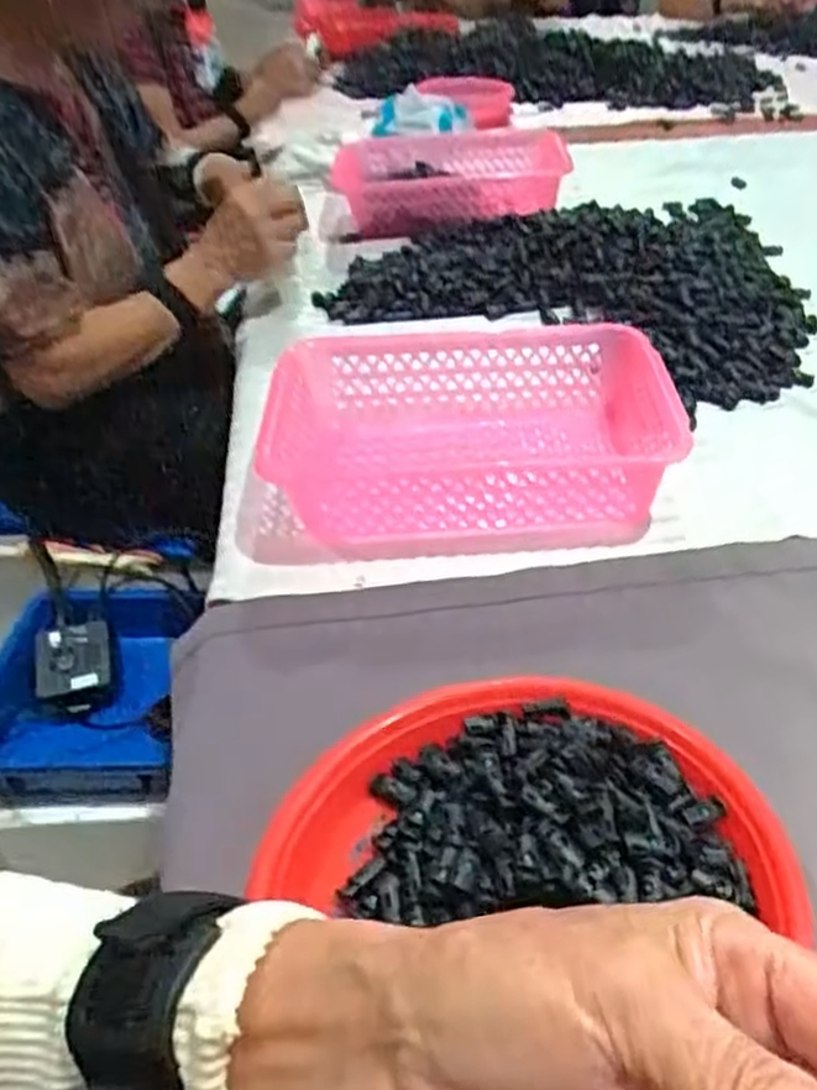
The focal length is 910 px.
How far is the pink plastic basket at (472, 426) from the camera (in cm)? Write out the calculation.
Endpoints: (254, 450), (692, 431)
Actual span ≈ 35.3 cm
Span in pixels = √((692 - 254)² + (450 - 431)²) = 438 px
Depth = focal length · actual span / span in pixels = 910 · 35.3 / 438 = 73.3 cm
